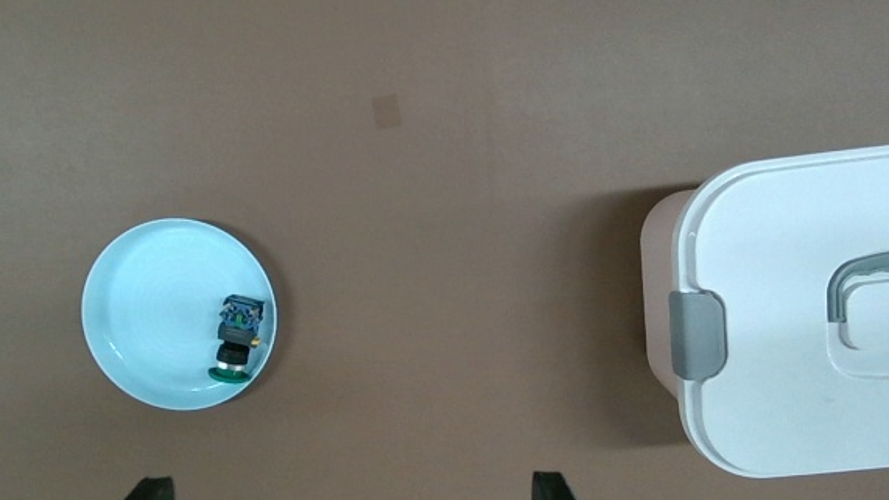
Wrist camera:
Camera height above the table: 58 cm.
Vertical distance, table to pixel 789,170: 15 cm.
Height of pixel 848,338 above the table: 15 cm.
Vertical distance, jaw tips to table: 42 cm.
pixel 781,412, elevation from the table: 15 cm.
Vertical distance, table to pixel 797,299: 15 cm.
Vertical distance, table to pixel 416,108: 0 cm.
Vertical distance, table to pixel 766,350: 15 cm.
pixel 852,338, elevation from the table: 15 cm.
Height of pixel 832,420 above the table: 15 cm.
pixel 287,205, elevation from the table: 0 cm.
